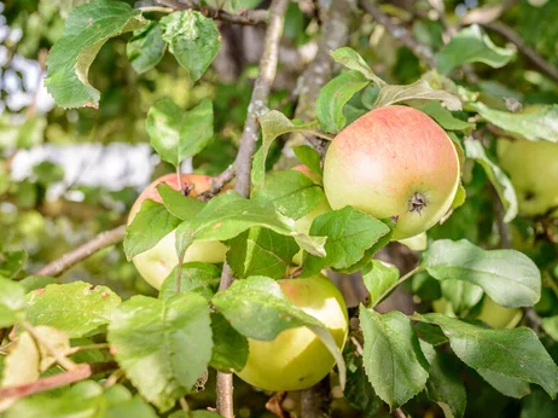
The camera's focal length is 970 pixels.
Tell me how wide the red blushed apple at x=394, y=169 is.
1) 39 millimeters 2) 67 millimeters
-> 2
